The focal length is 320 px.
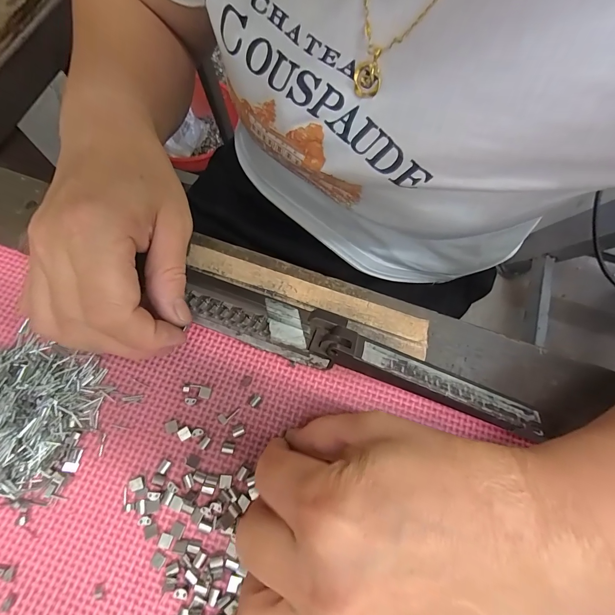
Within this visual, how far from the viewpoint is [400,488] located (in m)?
0.11

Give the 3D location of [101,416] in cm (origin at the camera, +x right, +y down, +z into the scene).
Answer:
(-11.6, 6.2, 18.2)

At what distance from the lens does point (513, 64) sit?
145 mm

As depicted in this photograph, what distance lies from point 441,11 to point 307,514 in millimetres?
224

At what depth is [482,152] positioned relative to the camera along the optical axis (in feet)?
0.56

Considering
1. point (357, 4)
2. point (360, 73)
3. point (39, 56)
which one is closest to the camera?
point (357, 4)

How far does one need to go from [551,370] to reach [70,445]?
0.29m

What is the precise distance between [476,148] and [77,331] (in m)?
0.22

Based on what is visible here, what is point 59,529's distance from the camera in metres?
0.16

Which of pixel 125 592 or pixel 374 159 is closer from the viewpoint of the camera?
pixel 125 592

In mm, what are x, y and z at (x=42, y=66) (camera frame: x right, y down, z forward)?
(-267, -243, 324)

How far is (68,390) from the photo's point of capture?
7.18 inches

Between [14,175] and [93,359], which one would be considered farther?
[14,175]

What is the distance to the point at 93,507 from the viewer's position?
0.17 meters

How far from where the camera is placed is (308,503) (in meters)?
0.10

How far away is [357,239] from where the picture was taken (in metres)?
0.30

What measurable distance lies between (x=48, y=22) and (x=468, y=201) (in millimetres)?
431

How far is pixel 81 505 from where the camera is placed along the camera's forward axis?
0.552 feet

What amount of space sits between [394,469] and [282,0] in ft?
0.80

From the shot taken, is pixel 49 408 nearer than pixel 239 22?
Yes

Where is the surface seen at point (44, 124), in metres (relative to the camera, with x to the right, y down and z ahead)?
(-0.278, -0.193, 0.341)

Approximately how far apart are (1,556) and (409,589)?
197 mm

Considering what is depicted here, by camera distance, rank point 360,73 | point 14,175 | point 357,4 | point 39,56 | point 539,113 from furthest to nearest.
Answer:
point 39,56 > point 14,175 > point 360,73 > point 357,4 > point 539,113
